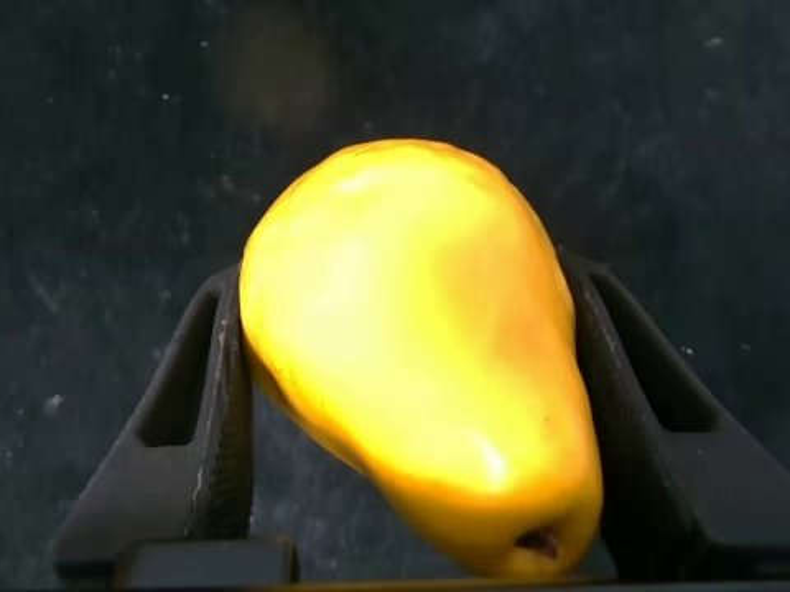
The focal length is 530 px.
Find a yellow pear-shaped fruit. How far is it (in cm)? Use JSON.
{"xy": [407, 305], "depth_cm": 8.2}
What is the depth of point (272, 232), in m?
0.103
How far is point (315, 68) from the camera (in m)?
0.162
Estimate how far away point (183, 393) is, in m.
0.095
